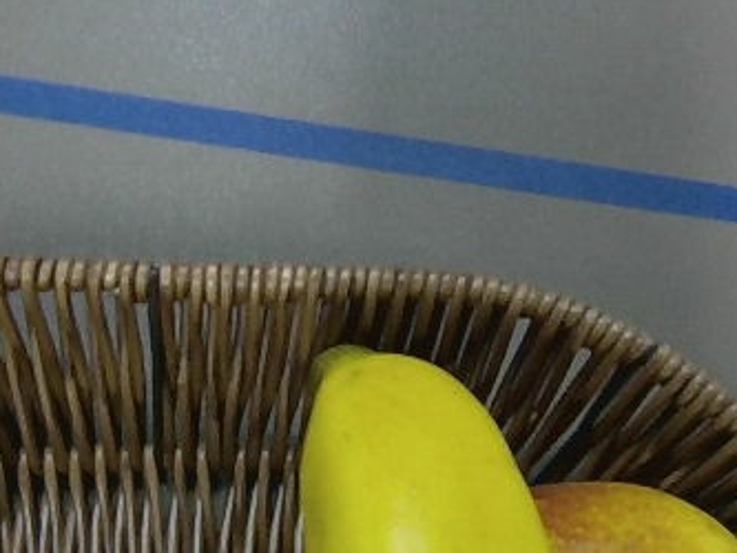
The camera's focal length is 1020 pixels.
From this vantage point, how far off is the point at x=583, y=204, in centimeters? Somewhere near 27.5 centimeters.
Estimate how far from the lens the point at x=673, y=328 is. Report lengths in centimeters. Somewhere near 26.8 centimeters.
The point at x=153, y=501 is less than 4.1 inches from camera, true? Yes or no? No
